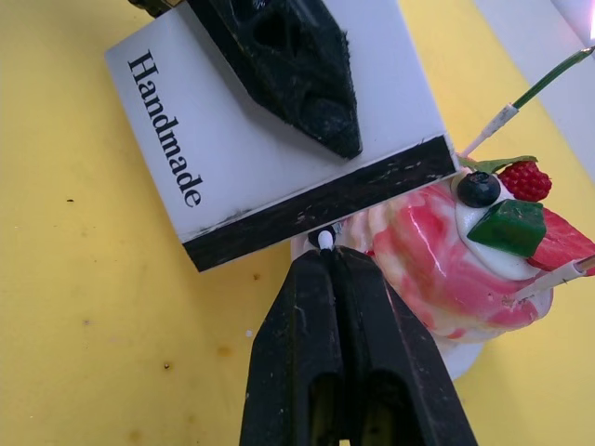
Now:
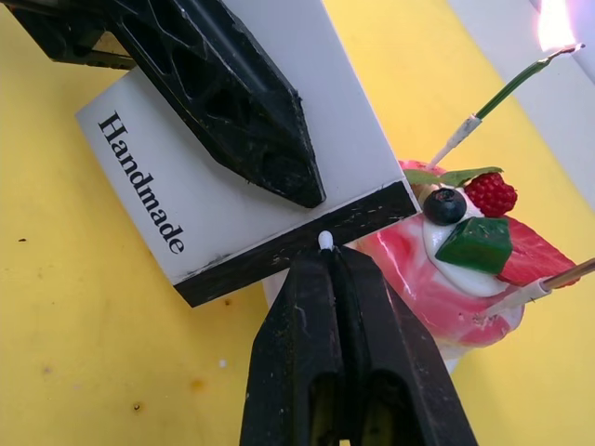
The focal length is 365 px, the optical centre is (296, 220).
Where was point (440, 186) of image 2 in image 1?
[474, 170]
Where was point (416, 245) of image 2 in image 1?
[449, 225]
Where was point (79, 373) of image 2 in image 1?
[115, 328]
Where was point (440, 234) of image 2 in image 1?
[473, 215]
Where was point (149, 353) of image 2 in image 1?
[180, 317]
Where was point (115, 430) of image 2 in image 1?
[146, 385]
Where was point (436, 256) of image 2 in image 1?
[468, 236]
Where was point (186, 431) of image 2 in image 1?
[212, 394]
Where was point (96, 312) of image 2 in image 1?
[133, 273]
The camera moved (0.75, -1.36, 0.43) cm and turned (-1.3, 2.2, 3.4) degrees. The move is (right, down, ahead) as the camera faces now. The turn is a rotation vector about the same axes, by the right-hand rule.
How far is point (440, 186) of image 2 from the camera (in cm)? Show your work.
Match in image 1: (474, 170)
Lens distortion: small
With the camera's turn undone = (474, 170) rotated by (1.3, -2.2, -3.4) degrees = (454, 153)
Parallax in y = 153 − 186 = -33 px
Pixels from centre = 153 − 220 = -67 px
Depth = (focal length × move down − pixels from centre × move ahead) / parallax = (365 × (-1.36) − (-67) × 0.43) / (-33) = (-496.4 − (-28.81)) / (-33) = -467.59 / (-33) = 14.2 cm
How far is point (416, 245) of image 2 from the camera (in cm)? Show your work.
Match in image 1: (449, 225)
Lens distortion: small
With the camera's turn undone = (449, 225) rotated by (1.3, -2.2, -3.4) degrees = (433, 208)
Parallax in y = 208 − 245 = -37 px
Pixels from centre = 208 − 220 = -12 px
Depth = (focal length × move down − pixels from centre × move ahead) / parallax = (365 × (-1.36) − (-12) × 0.43) / (-37) = (-496.4 − (-5.16)) / (-37) = -491.24 / (-37) = 13.3 cm
